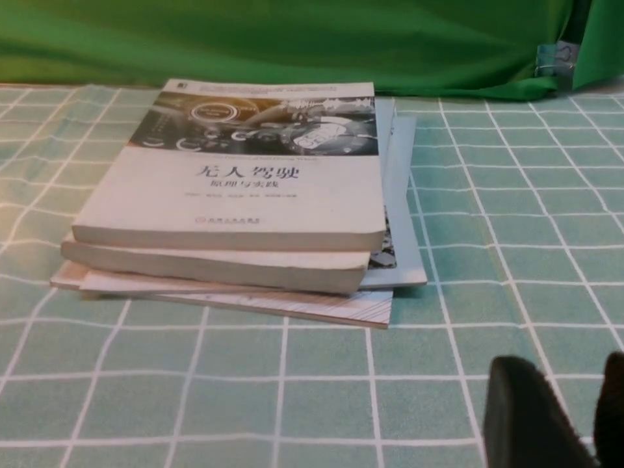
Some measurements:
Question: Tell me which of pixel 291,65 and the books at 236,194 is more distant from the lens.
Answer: pixel 291,65

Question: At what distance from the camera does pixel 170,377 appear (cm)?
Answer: 29.7 centimeters

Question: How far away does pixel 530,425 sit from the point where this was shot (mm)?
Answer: 84 millimeters

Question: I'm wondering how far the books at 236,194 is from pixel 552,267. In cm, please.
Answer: 19.9 centimeters

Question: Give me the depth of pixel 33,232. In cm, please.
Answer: 41.2 centimeters

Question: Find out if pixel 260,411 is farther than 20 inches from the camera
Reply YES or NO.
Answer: NO

